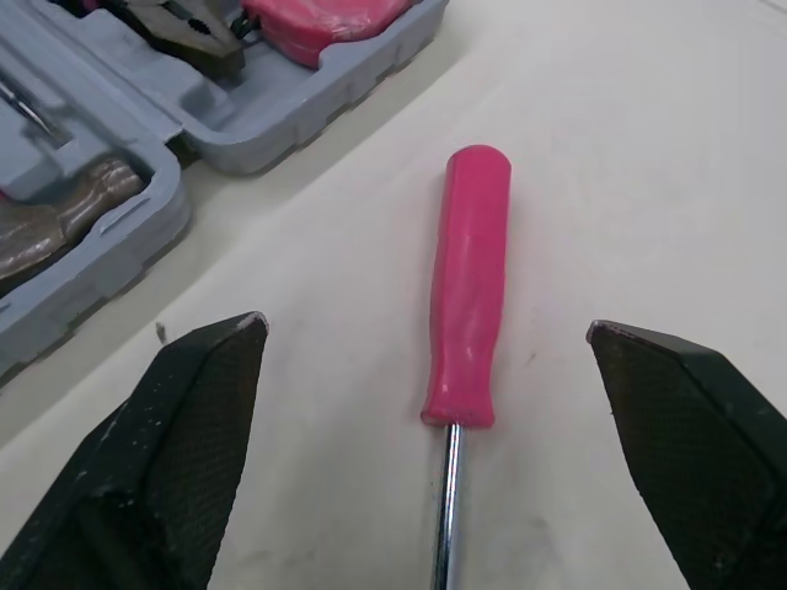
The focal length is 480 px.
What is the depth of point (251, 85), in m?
0.172
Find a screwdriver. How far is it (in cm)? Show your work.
Pixel: (469, 282)
Endpoints: (432, 365), (490, 369)
Span in the image = sqrt((490 - 432)**2 + (369 - 365)**2) = 58 px
True span ~ 1.6 cm
Distance = focal length * true span / span in the image = 480 * 1.6 / 58 = 13.2 cm
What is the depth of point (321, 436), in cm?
13.2
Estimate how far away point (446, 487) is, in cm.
12.8
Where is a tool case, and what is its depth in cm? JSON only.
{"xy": [127, 98], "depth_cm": 14.6}
